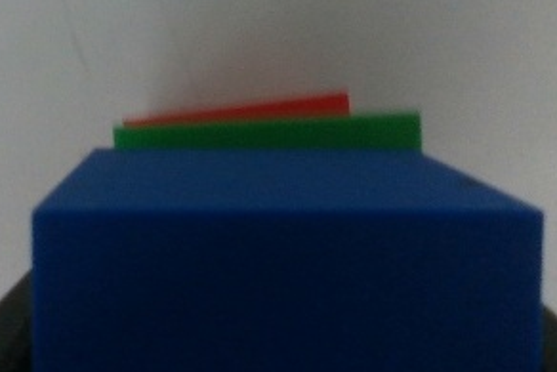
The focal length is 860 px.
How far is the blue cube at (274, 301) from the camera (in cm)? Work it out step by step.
True size ≈ 5.8 cm
Edge pixels: (33, 301), (538, 301)
Size in pixels = 538 − 33 = 505 px
Depth = focal length × true size ÷ size in pixels = 860 × 5.8 ÷ 505 = 9.9 cm
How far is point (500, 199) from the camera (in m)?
0.121
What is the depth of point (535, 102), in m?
0.241
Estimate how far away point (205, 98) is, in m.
0.236
